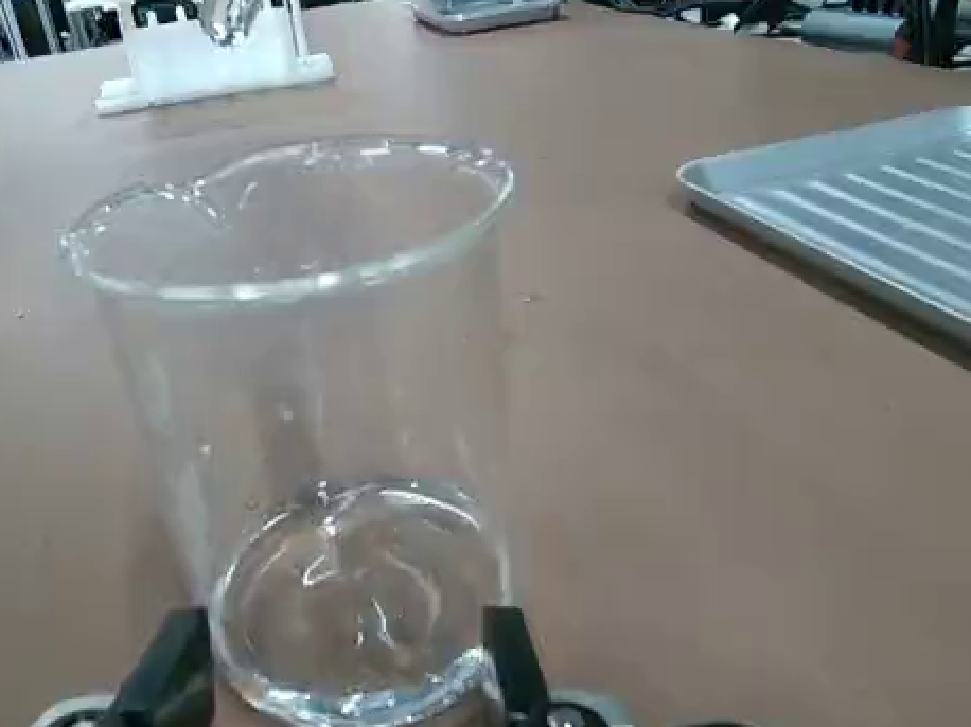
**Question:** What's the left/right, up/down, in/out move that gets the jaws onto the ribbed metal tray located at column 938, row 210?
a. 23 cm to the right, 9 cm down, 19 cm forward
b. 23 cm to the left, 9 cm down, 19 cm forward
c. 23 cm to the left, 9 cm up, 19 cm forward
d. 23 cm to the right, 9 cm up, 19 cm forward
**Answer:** d. 23 cm to the right, 9 cm up, 19 cm forward

